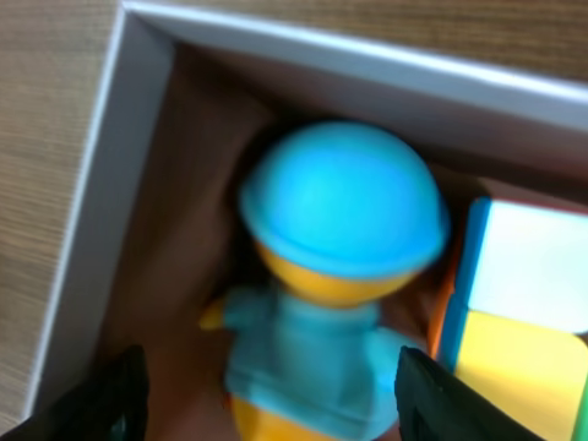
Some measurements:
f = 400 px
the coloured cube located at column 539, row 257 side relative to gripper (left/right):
right
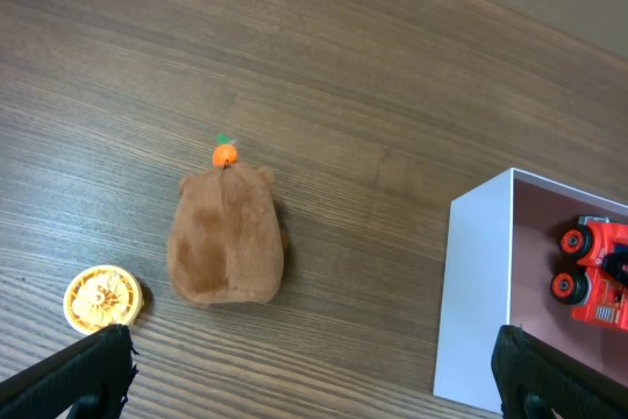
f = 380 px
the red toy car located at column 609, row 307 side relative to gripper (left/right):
right
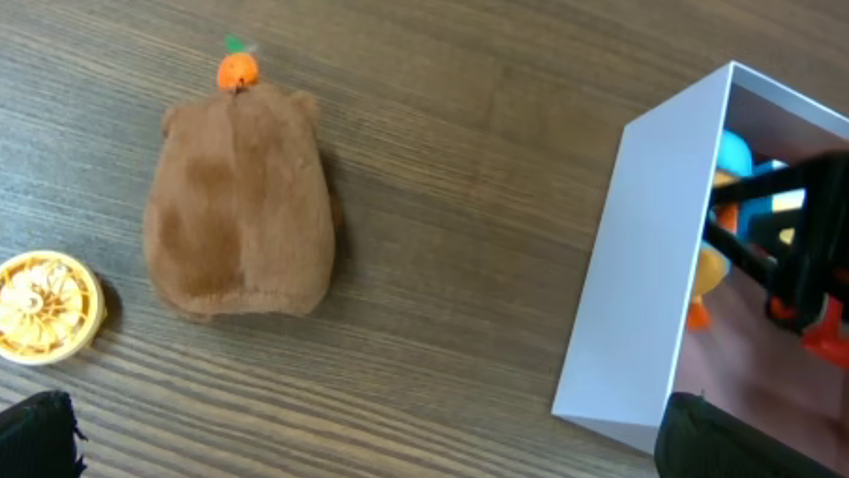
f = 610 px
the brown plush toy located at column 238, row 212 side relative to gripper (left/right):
left
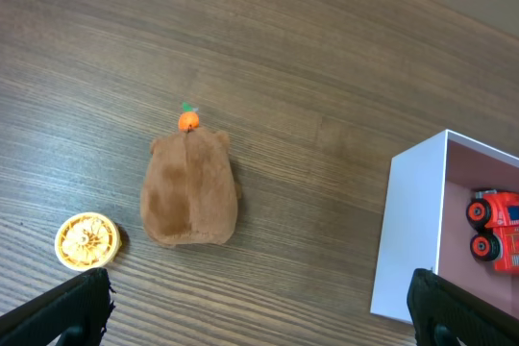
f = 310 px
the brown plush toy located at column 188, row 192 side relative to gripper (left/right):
left
